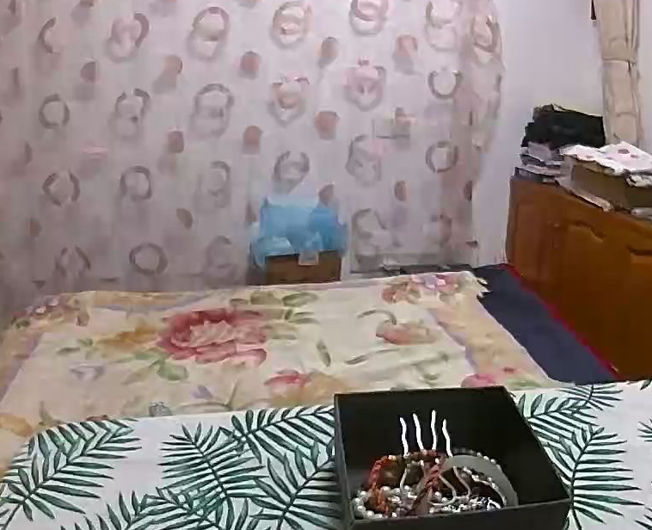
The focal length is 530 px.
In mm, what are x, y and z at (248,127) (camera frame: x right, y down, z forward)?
(-313, -571, 2113)

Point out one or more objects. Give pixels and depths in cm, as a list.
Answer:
- floral cover (256,343): 120.8 cm

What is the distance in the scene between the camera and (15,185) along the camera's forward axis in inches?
76.23

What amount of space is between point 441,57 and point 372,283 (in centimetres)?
119.5

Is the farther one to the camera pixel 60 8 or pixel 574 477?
pixel 60 8

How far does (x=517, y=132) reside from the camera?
2.303 metres

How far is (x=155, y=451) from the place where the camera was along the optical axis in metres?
0.388

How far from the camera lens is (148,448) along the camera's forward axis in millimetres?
391

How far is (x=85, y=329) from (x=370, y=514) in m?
1.142

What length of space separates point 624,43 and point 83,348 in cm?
228.2

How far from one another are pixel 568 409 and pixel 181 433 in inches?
13.53

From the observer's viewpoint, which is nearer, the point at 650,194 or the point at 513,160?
the point at 650,194

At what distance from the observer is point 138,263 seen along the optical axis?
2143 mm

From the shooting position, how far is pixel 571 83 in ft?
7.365

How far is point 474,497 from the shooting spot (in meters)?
0.309

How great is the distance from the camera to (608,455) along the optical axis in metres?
0.369

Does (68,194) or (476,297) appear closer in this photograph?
(476,297)

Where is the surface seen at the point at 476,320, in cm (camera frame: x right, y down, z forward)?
(38.9, 13.5, 133.5)
